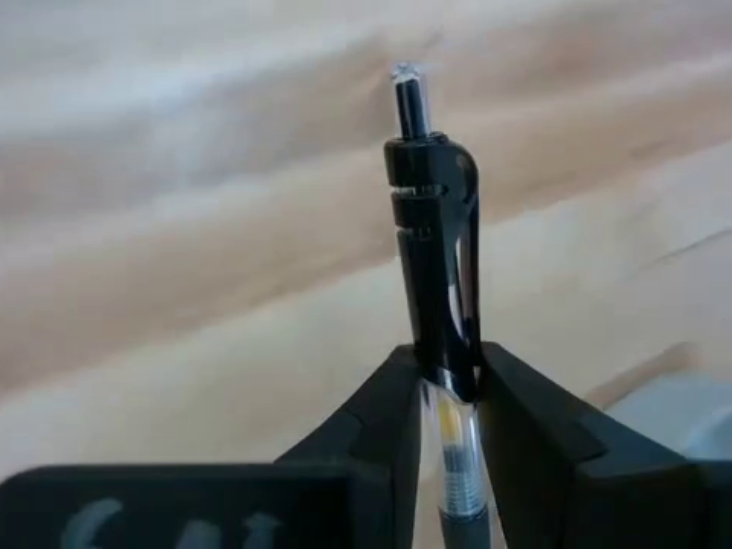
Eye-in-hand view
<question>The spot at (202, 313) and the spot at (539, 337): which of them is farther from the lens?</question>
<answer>The spot at (539, 337)</answer>
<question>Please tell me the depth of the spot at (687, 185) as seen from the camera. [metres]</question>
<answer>0.246 m</answer>
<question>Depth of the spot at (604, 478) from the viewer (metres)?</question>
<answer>0.050 m</answer>
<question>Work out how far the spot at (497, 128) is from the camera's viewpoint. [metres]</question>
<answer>0.210 m</answer>
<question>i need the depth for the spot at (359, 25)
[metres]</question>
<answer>0.189 m</answer>
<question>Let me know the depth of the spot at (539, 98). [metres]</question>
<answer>0.216 m</answer>
